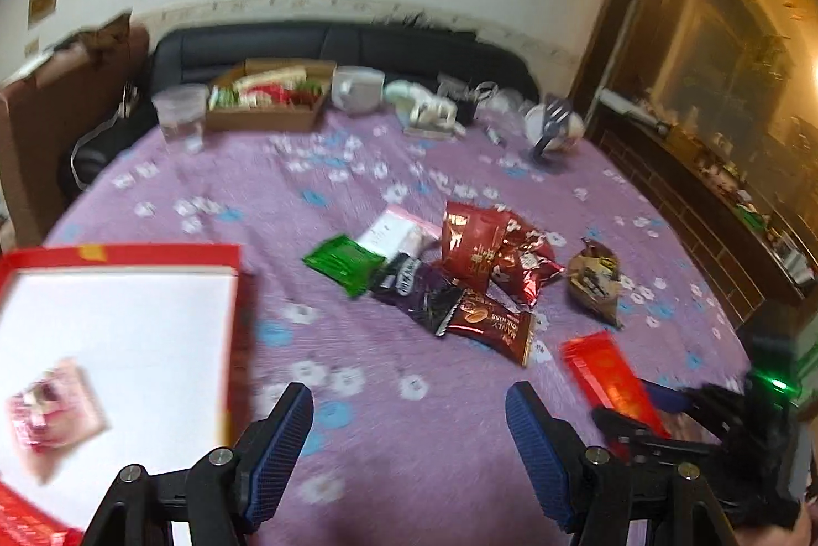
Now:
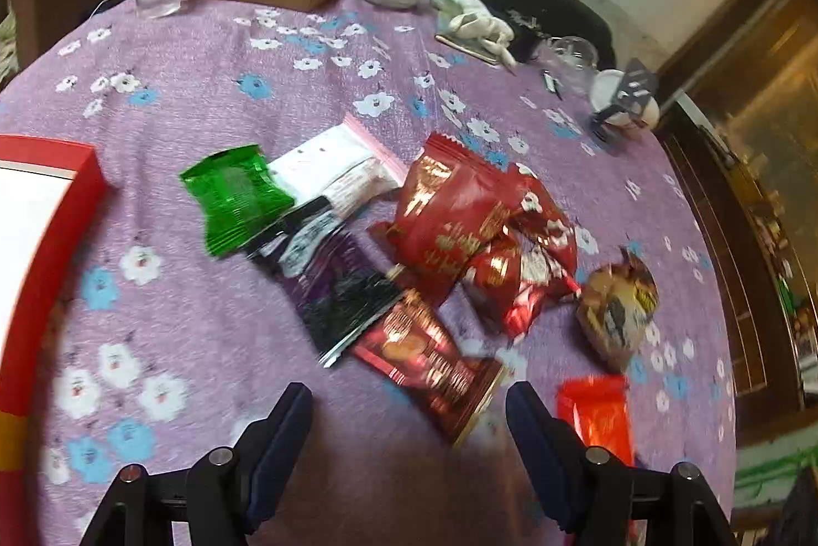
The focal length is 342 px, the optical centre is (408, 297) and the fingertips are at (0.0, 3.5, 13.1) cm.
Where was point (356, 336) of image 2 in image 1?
[449, 317]
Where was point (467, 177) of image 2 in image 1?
[476, 219]
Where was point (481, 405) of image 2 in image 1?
[529, 338]
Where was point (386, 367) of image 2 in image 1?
[471, 329]
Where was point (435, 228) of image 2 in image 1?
[469, 251]
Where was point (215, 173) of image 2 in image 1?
[332, 252]
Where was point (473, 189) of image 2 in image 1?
[482, 225]
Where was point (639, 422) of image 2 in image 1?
[637, 340]
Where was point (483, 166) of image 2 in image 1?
[483, 210]
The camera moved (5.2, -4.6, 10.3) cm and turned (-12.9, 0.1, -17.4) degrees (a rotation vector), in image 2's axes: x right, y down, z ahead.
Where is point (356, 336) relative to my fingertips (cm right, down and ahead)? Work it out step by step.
In image 1: (449, 317)
Lens distortion: small
Corrected for the turn = (449, 317) rotated by (12.9, -0.1, 17.4) degrees = (453, 252)
Shift in x = 453 − 356 = 97 px
Pixels from centre = 453 − 408 = 45 px
Depth = (focal length × move right − pixels from centre × move ahead) ÷ shift = (342 × 5.2 − 45 × 10.3) ÷ 97 = (1778.4 − 463.5) ÷ 97 = 1314.9 ÷ 97 = 13.6 cm
Right of the camera = (x − centre x) × depth ÷ focal length = (356 − 408) × 13.6 ÷ 342 = -2.1 cm
Down from the camera = (y − centre y) × depth ÷ focal length = (336 − 297) × 13.6 ÷ 342 = 1.6 cm
From the fingertips = (right, down, depth) − fingertips = (-2.1, 1.6, 13.6) − (0.0, 3.5, 13.1) = (-2.1, -1.9, 0.5) cm
Is that point where the fingertips would close? maybe
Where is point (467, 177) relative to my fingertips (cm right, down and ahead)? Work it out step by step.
In image 1: (476, 219)
Lens distortion: small
Corrected for the turn = (476, 219) rotated by (12.9, -0.1, 17.4) degrees = (514, 160)
Shift in x = 514 − 467 = 47 px
Pixels from centre = 514 − 408 = 106 px
Depth = (focal length × move right − pixels from centre × move ahead) ÷ shift = (342 × 5.2 − 106 × 10.3) ÷ 47 = (1778.4 − 1091.8) ÷ 47 = 686.6 ÷ 47 = 14.6 cm
Right of the camera ≈ 2.7 cm
Down from the camera ≈ -5.5 cm
From the fingertips = (right, down, depth) − fingertips = (2.7, -5.5, 14.6) − (0.0, 3.5, 13.1) = (2.7, -9.0, 1.5) cm
Is that point where the fingertips would close? no
